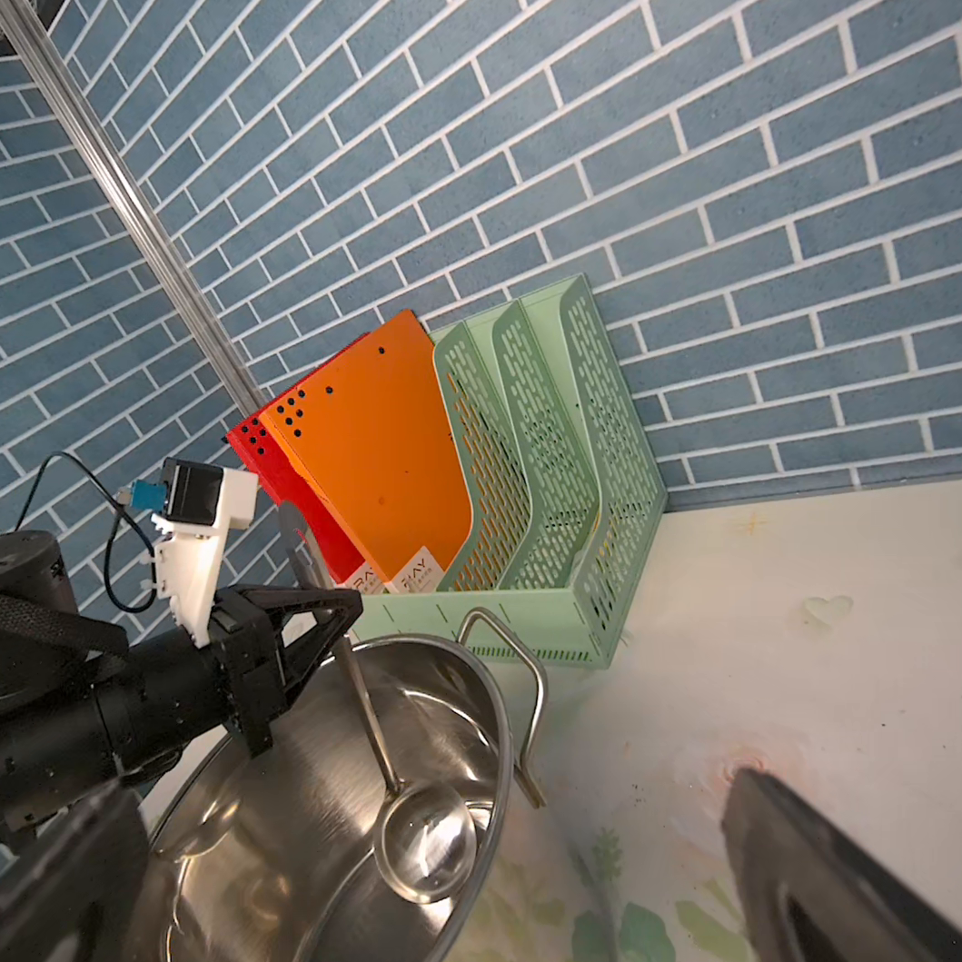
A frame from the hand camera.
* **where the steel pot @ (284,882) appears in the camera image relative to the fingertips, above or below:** below
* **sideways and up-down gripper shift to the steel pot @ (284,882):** 10 cm to the left, then 37 cm down
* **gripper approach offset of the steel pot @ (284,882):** 20 cm
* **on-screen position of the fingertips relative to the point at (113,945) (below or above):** above
